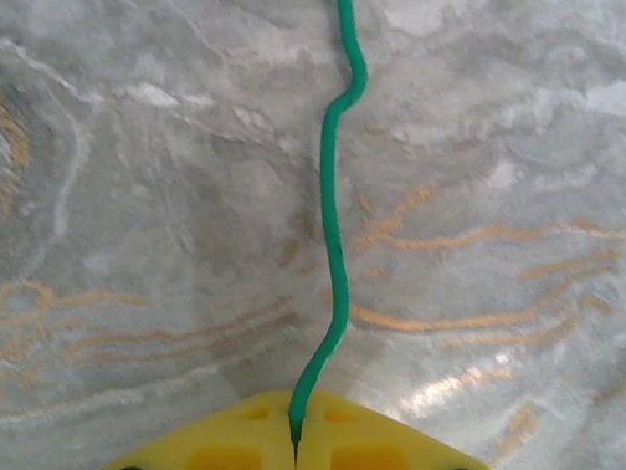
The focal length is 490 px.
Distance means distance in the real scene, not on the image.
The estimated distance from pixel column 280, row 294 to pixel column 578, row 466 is 0.075 m.
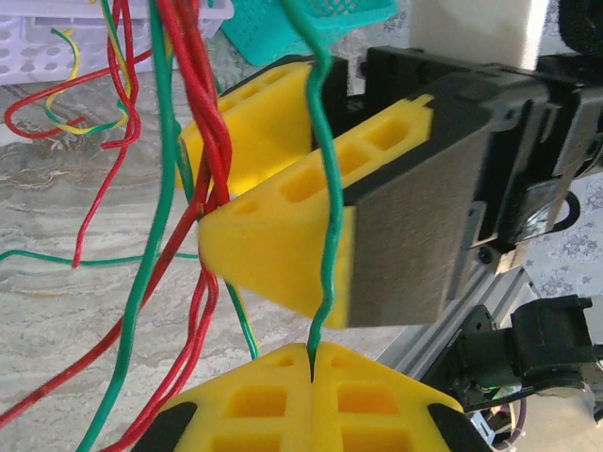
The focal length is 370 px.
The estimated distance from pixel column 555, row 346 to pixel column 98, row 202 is 0.412 m.
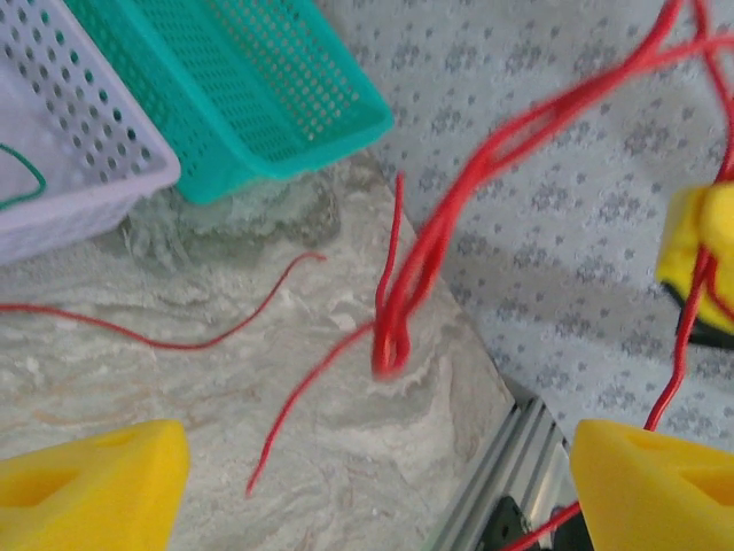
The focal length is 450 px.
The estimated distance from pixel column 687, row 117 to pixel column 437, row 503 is 0.505 m.
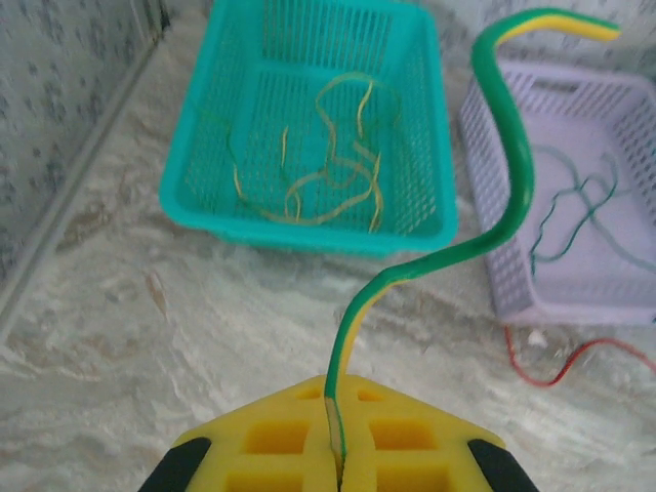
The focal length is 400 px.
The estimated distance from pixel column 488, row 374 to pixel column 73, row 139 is 0.560 m.
